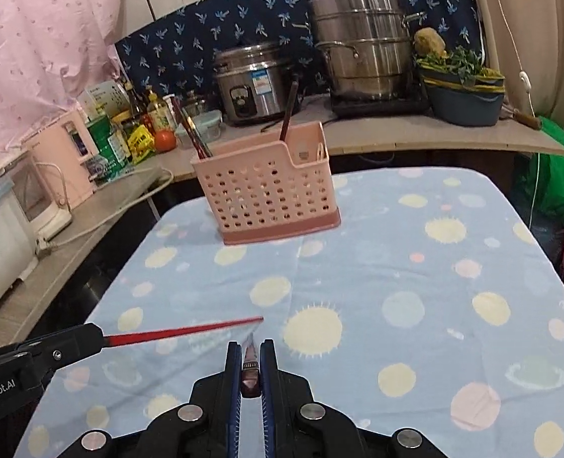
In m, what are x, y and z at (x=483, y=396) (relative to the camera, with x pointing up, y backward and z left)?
(-0.135, -0.200, -0.182)

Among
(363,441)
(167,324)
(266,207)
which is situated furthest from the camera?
(266,207)

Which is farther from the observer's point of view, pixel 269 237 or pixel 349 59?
pixel 349 59

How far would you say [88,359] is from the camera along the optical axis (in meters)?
0.339

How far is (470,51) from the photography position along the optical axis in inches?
22.05

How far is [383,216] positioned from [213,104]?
0.907m

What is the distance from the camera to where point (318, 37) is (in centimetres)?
76.0

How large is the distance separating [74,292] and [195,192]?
0.409 m

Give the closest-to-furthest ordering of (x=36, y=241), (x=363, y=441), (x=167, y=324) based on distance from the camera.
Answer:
1. (x=363, y=441)
2. (x=167, y=324)
3. (x=36, y=241)

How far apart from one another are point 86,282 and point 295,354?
572 mm

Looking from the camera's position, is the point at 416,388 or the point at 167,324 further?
the point at 167,324

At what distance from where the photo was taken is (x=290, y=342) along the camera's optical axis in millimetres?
307

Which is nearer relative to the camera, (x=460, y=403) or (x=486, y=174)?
(x=460, y=403)

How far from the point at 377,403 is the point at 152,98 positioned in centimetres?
118.6

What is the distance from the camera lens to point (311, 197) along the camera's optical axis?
44.1cm

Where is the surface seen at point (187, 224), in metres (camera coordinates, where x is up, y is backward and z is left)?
(0.011, -0.587, 0.183)

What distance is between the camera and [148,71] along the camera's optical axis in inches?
45.68

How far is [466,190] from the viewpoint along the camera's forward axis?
1.554 feet

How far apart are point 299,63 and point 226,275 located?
100.6cm

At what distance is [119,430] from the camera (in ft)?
0.800

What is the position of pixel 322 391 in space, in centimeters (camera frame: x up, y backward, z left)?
(-14.5, -25.1, -3.9)

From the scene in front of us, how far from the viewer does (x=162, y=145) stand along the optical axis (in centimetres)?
96.0

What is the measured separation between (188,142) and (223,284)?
0.637 meters
